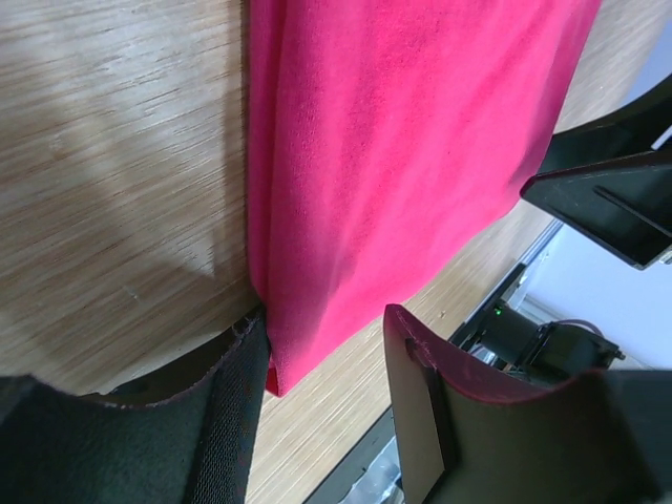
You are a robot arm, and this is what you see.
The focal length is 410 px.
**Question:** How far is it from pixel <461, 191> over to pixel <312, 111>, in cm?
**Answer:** 11.6 cm

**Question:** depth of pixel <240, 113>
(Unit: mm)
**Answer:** 95 mm

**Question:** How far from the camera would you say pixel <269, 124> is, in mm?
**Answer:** 98 mm

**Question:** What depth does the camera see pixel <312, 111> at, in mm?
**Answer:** 97 mm

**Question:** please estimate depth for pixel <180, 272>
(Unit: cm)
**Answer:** 10.7 cm

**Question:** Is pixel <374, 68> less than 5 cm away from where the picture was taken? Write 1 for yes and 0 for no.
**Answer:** 0

